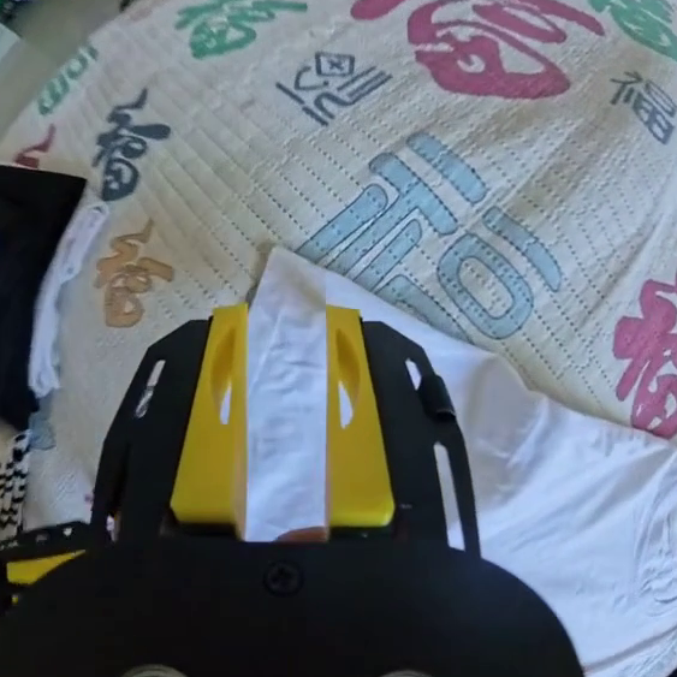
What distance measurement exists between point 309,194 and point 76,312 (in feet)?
0.58

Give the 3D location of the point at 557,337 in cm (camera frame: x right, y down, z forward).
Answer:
(12.7, 0.1, 17.6)

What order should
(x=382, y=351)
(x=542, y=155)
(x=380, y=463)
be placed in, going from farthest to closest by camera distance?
(x=542, y=155), (x=382, y=351), (x=380, y=463)

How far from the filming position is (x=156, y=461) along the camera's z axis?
0.210 feet

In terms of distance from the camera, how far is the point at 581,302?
0.570ft

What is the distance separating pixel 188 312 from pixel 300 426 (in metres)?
0.09

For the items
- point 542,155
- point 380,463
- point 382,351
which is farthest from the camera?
point 542,155

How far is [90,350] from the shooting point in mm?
185

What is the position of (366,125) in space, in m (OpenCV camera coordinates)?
(0.020, -0.128, 0.182)

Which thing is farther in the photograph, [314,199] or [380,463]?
[314,199]

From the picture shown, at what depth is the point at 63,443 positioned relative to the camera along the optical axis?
0.18 meters

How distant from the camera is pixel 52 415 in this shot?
0.605 feet

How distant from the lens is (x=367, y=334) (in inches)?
4.10

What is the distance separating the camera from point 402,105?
18.1 cm

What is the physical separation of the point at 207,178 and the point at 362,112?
4.17 inches

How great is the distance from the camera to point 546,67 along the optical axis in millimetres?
178

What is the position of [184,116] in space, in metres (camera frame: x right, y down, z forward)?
(-0.103, -0.155, 0.187)

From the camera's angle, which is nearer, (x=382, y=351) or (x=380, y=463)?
(x=380, y=463)

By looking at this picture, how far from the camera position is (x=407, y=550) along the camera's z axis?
52mm

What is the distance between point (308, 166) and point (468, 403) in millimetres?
162

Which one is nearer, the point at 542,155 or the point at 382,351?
the point at 382,351

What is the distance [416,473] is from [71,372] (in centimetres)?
22.9

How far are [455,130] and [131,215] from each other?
0.21 m
